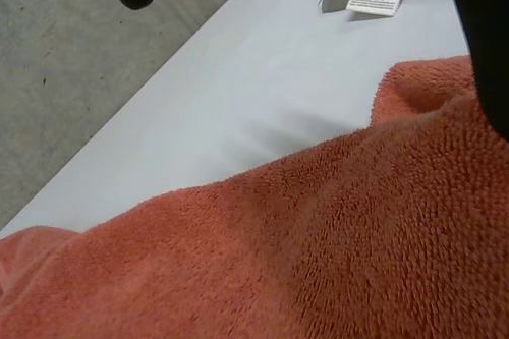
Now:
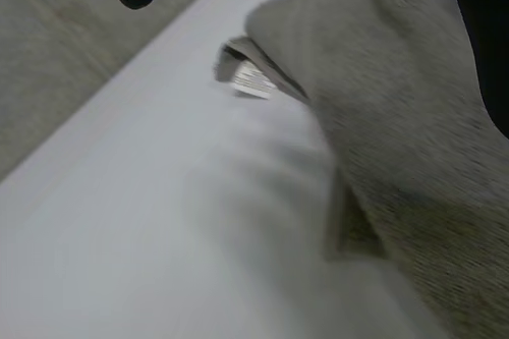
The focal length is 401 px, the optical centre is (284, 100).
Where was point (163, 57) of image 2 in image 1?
[252, 3]
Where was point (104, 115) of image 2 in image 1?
[200, 59]
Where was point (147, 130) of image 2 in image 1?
[253, 64]
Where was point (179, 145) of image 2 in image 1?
[294, 70]
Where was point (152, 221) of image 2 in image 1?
[281, 135]
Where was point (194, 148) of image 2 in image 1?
[313, 70]
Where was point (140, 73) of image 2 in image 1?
[231, 20]
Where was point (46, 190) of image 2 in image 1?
[154, 126]
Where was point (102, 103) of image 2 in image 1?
[194, 50]
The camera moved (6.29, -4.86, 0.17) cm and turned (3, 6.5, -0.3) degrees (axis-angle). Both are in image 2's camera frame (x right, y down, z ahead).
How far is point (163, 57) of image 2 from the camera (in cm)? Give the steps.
Same point in image 1: (252, 3)
Lens distortion: small
With the camera's turn undone = (252, 3) rotated by (-3, -6.5, 0.3) degrees = (207, 23)
Parallax in x = 207 − 163 = 44 px
Pixels from centre = 207 − 284 = -77 px
Depth = (focal length × move right − pixels from centre × move ahead) ÷ parallax = (401 × 6.29 − (-77) × 0.17) ÷ 44 = (2522.29 − (-13.09)) ÷ 44 = 2535.38 ÷ 44 = 57.6 cm
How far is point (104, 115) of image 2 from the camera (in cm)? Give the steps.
Same point in image 1: (200, 59)
Lens distortion: small
With the camera's turn undone = (200, 59) rotated by (-3, -6.5, 0.3) degrees = (152, 79)
Parallax in x = 152 − 104 = 48 px
Pixels from centre = 152 − 284 = -132 px
Depth = (focal length × move right − pixels from centre × move ahead) ÷ parallax = (401 × 6.29 − (-132) × 0.17) ÷ 48 = (2522.29 − (-22.44)) ÷ 48 = 2544.73 ÷ 48 = 53.0 cm
